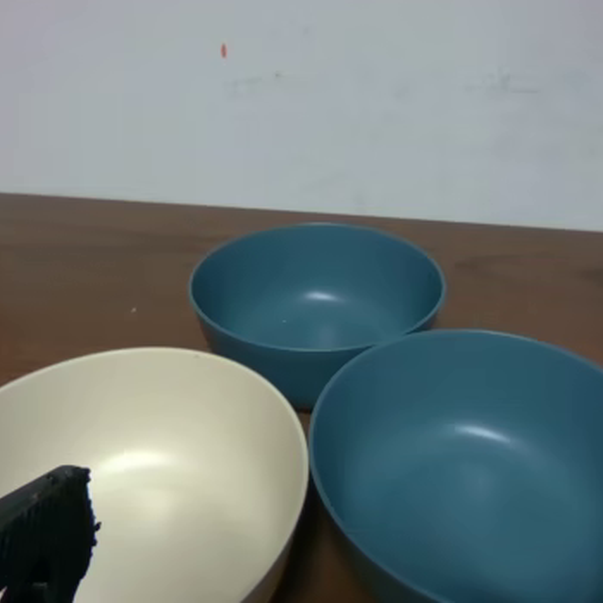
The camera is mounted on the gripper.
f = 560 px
The straight-line distance between the gripper tips and the white bowl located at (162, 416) is 23.1 cm.
